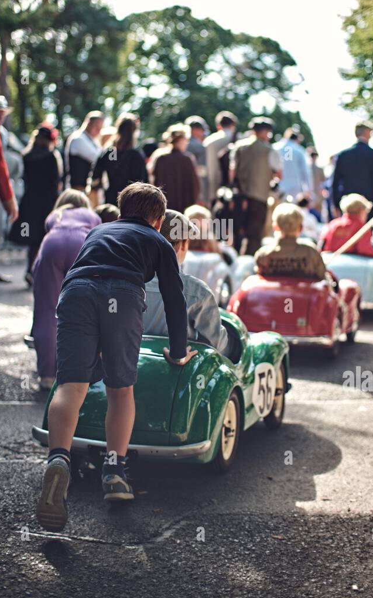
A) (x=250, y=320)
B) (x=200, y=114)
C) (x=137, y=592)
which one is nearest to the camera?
(x=137, y=592)

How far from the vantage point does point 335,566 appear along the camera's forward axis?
3.87 m

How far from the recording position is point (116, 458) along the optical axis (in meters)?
4.50

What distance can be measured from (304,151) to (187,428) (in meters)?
11.7

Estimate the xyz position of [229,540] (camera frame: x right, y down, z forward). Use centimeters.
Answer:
(19, 105, 416)

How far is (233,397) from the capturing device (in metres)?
5.19

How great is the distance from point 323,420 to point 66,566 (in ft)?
9.75

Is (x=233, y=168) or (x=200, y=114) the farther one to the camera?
(x=200, y=114)

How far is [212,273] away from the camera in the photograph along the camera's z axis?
32.4ft

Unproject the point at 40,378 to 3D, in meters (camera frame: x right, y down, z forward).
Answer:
(-1.06, 0.58, 6.97)

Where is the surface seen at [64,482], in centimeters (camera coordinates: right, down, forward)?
(-52, 77, 405)

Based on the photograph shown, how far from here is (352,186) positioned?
12.7m

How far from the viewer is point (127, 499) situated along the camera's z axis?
452 cm

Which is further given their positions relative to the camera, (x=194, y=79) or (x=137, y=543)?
(x=194, y=79)

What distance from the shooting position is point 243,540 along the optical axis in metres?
4.16

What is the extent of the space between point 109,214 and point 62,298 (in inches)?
96.7

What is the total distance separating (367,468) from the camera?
5.32m

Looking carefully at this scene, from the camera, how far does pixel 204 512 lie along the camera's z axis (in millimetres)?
4532

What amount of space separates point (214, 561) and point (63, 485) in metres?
0.71

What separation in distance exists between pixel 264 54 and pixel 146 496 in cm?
5254

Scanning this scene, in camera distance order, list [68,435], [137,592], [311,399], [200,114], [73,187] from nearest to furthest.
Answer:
[137,592], [68,435], [311,399], [73,187], [200,114]

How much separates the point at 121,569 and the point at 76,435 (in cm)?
112
